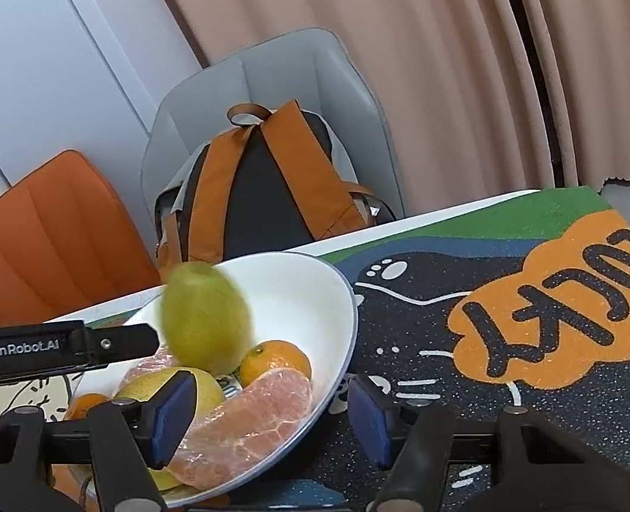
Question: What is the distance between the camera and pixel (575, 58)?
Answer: About 112.5 cm

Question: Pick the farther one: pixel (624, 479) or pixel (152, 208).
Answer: Pixel (152, 208)

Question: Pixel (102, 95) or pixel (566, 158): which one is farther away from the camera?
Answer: Pixel (566, 158)

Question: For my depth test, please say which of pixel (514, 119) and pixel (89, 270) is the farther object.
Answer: Pixel (514, 119)

